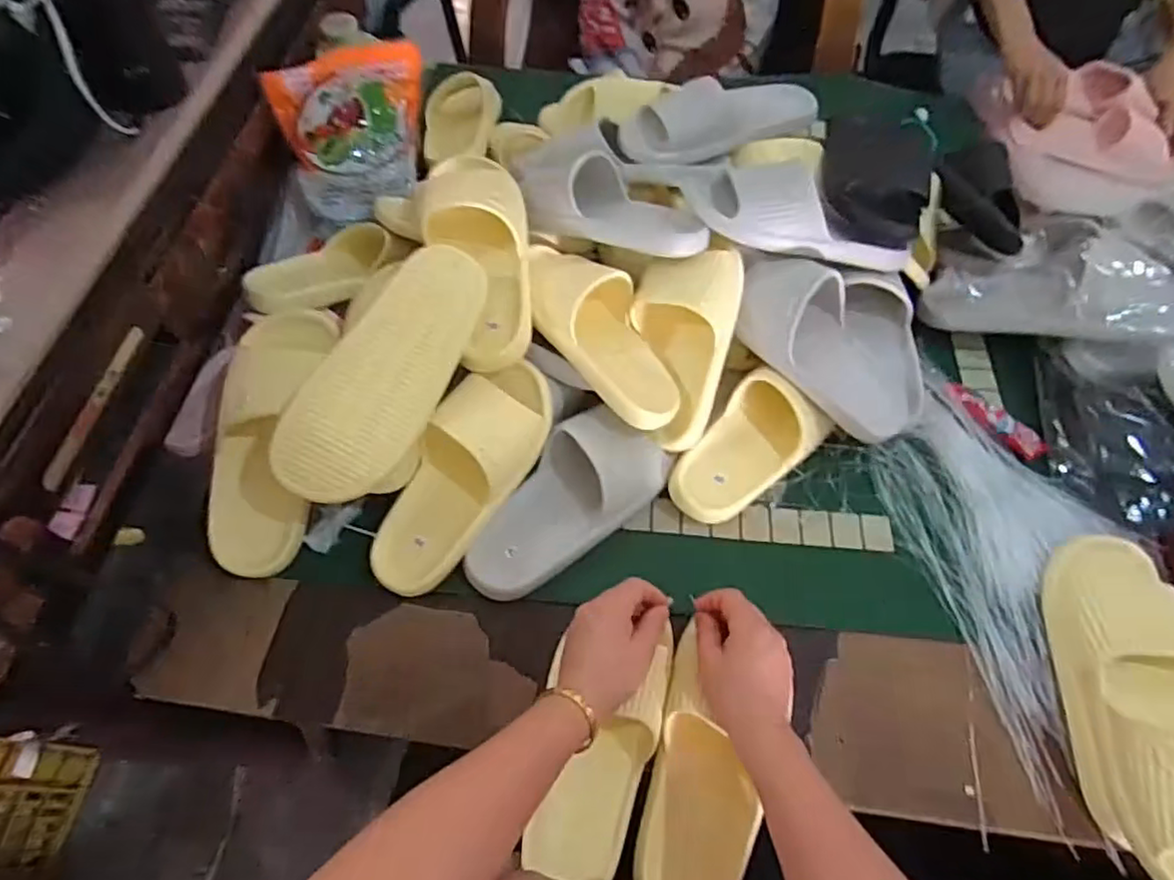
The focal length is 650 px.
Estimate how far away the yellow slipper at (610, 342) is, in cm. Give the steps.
Opposite edges: (531, 248), (679, 408)
Real span parallel to the image plane ≈ 22.3 cm
Span in the image = sqrt((679 - 531)^2 + (408 - 248)^2) = 218 px
Distance = focal length * real span / span in the image = 650 * 22.3 / 218 = 66.5 cm
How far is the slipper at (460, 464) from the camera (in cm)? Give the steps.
Opposite edges: (531, 363), (389, 591)
Real span parallel to the image plane ≈ 25.5 cm
Span in the image = sqrt((531 - 389)^2 + (591 - 363)^2) = 269 px
Distance = focal length * real span / span in the image = 650 * 25.5 / 269 = 61.6 cm
